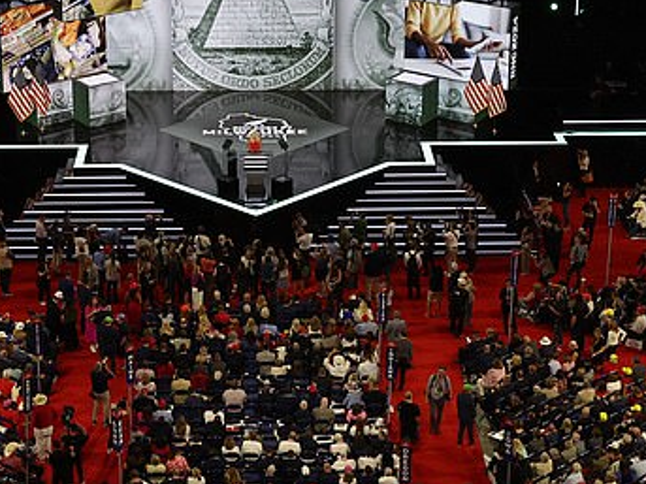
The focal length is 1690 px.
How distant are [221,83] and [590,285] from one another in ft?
36.4

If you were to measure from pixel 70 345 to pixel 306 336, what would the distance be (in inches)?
165

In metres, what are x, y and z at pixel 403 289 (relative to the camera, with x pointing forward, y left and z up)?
(31.13, -1.48, -0.86)

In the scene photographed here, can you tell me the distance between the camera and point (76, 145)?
113 feet

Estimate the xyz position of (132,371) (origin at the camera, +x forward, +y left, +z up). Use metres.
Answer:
(25.70, 2.89, -1.97)

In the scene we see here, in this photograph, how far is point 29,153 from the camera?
33.8m

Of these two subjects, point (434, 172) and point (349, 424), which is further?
point (434, 172)

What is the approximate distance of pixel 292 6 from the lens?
3742cm

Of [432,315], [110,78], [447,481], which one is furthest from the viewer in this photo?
[110,78]

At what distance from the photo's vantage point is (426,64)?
36.2m

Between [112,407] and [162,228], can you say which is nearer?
[112,407]

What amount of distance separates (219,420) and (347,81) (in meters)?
15.7

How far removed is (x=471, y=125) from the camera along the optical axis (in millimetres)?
35843

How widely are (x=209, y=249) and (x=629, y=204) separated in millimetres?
8989

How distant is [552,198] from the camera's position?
1393 inches

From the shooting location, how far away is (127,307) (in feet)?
92.2

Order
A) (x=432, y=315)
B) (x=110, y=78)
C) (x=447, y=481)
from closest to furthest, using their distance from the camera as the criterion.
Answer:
(x=447, y=481) → (x=432, y=315) → (x=110, y=78)

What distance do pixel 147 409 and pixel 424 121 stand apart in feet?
44.7

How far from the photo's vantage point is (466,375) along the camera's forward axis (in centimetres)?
2678

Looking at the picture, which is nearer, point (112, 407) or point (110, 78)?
point (112, 407)

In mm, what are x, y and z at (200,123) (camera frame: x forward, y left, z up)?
(35624, 2582, 2503)

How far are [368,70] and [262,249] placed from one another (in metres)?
7.95

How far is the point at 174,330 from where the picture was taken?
2712 cm
